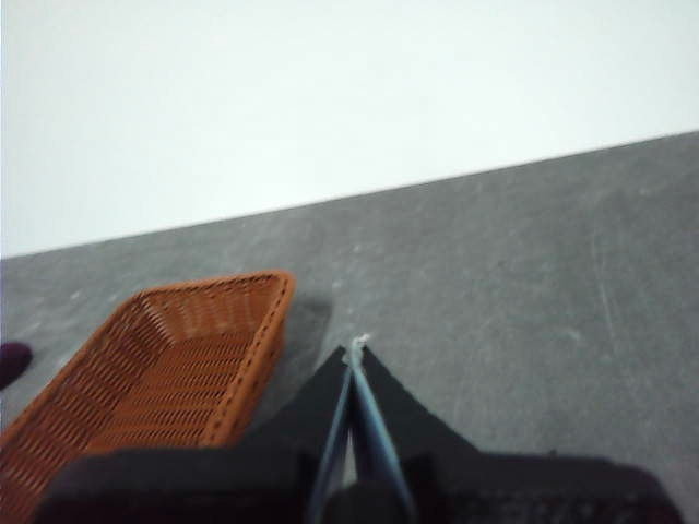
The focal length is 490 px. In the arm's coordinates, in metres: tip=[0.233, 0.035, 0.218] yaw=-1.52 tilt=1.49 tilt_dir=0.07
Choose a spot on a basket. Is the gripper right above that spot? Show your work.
Basket: at (165, 366)
Spot straight below the gripper: below the picture
Gap right in the picture ≈ -0.240 m
Gap up in the picture ≈ 0.294 m
Picture right, in the arm's axes = (cos(yaw), sin(yaw)) = (cos(-1.52), sin(-1.52)) = (0.051, -0.999)
Picture up, in the arm's axes = (-sin(yaw), cos(yaw)) = (0.999, 0.051)
Move = gap right × picture right + gap up × picture up = -0.240 × (0.051, -0.999) + 0.294 × (0.999, 0.051) = (0.281, 0.255) m
Goal = tip + move = (0.233, 0.035) + (0.281, 0.255) = (0.514, 0.290) m
Distance to move = √(0.281² + 0.255²) = 0.379 m
Lined up (within 0.02 m)? 0.379 ≥ 0.02, so no
